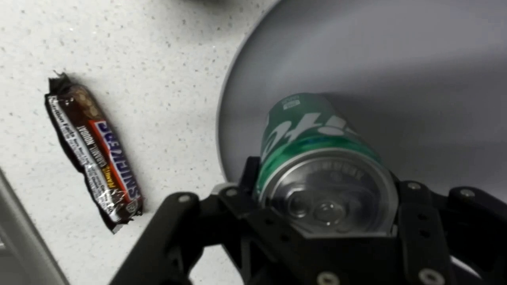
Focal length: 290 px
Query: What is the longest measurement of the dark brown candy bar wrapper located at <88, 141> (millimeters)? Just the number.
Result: 125
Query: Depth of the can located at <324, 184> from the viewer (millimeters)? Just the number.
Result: 124
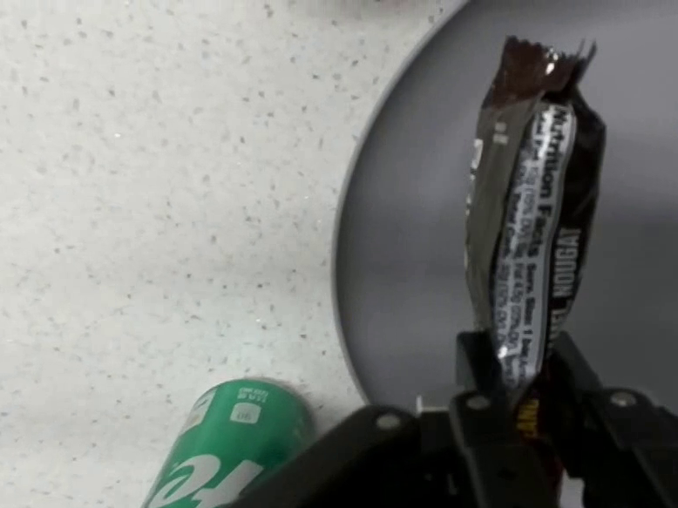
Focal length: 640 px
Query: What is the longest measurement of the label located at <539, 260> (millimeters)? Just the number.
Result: 64
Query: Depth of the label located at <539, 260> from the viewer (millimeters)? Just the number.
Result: 136
